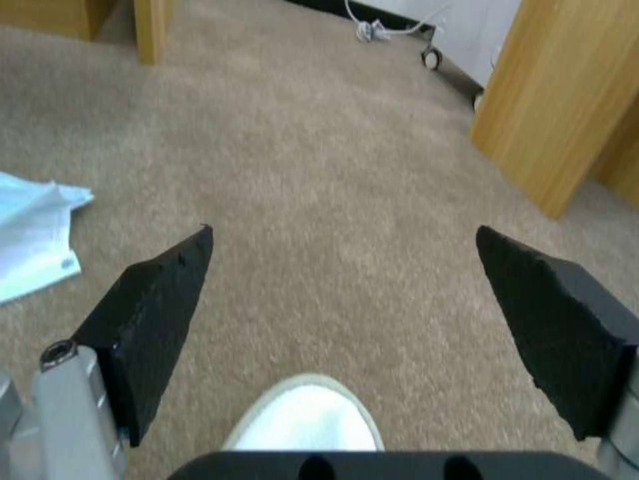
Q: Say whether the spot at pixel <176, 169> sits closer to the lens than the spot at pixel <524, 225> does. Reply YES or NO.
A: YES
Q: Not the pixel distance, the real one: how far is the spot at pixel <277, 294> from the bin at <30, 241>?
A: approx. 8.3 inches
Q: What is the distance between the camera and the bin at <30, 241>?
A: approx. 10.6 inches
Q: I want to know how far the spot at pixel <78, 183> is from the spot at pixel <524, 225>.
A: approx. 24.8 inches
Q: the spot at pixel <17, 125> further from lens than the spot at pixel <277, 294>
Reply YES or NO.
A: YES
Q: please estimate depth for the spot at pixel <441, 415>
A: approx. 11.1 inches
